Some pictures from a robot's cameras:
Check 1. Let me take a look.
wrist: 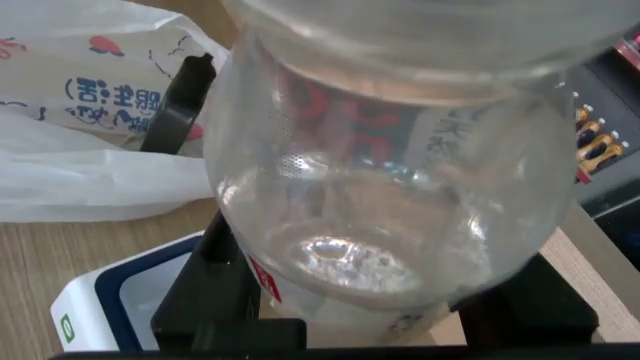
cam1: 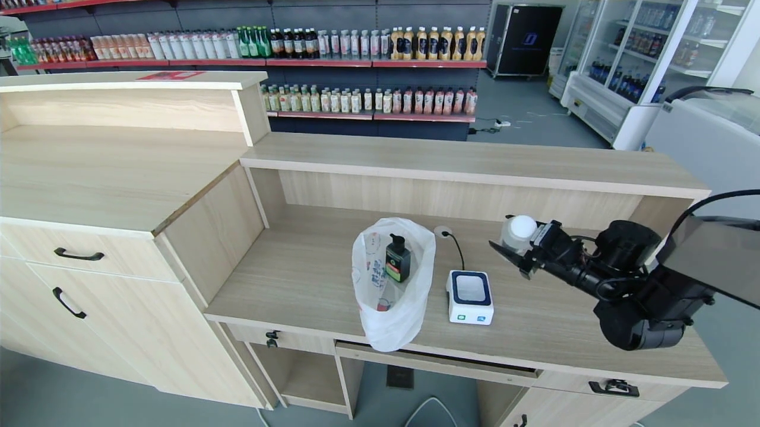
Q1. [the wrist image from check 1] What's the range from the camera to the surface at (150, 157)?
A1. approximately 281 mm

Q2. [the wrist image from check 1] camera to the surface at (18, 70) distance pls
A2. approximately 276 mm

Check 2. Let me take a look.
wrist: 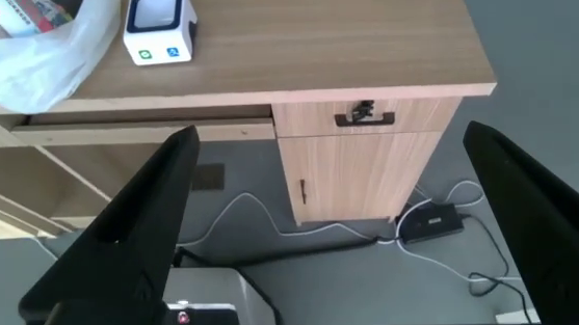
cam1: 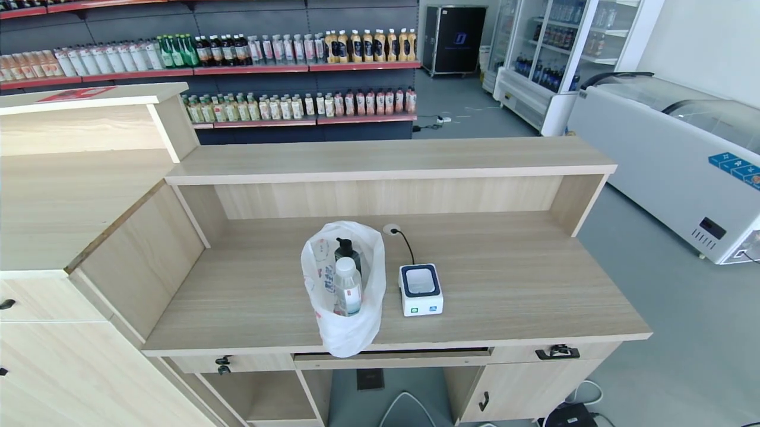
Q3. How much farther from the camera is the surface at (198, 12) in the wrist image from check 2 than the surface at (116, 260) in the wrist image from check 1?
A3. 248 mm

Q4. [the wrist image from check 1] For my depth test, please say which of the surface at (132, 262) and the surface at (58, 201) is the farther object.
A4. the surface at (132, 262)

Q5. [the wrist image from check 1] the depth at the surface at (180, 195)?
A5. approximately 313 mm

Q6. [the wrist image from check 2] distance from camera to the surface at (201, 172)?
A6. approximately 1149 mm

